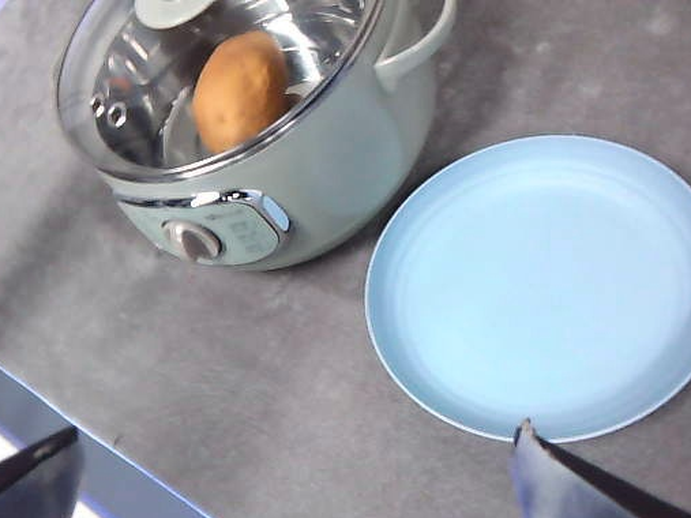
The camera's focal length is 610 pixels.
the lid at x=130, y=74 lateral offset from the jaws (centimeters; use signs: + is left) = 12.3
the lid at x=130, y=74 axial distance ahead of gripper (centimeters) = 37.4
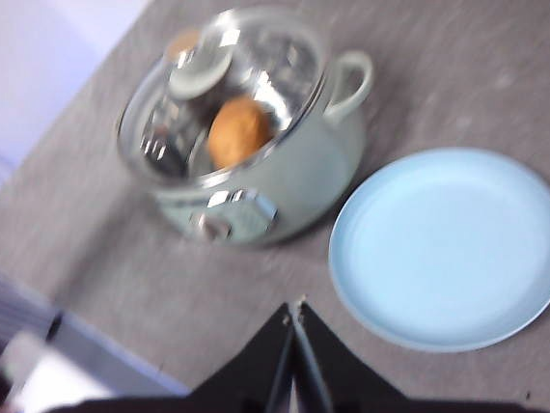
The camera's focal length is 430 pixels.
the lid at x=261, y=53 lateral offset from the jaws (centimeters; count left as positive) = 3.5
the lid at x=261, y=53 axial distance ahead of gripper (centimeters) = 41.1
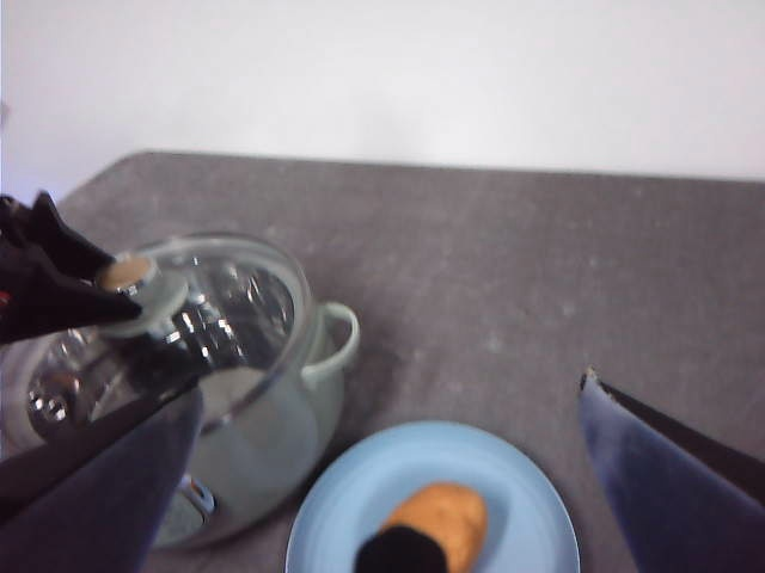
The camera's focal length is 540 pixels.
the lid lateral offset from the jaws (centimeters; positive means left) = 15.5
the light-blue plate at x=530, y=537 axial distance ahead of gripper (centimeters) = 18.2
